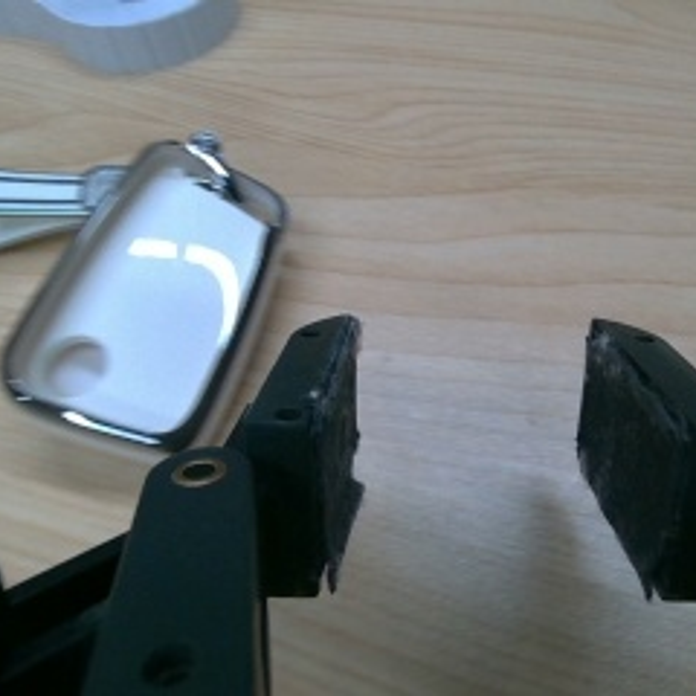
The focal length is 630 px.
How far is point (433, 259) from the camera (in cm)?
15.2
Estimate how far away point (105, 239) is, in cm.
13.0
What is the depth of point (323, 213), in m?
0.161
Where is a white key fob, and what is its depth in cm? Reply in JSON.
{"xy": [129, 340], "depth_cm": 12.2}
